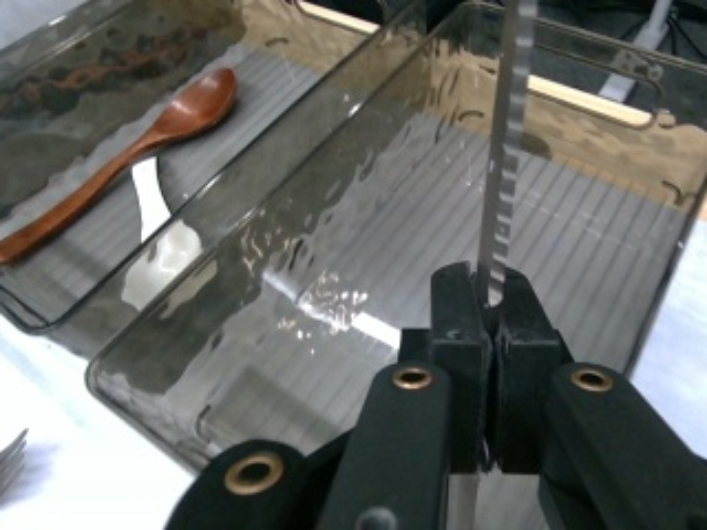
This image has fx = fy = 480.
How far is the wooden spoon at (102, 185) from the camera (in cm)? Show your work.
Physical size ≈ 17.6 cm
Opposite edges: (7, 263), (235, 78)
Size in pixels = √((235 − 7)² + (263 − 78)²) = 294 px
Depth = focal length × physical size ÷ size in pixels = 480 × 17.6 ÷ 294 = 28.7 cm
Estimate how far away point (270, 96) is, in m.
0.34
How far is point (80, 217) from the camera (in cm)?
29.4
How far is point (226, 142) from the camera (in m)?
0.32
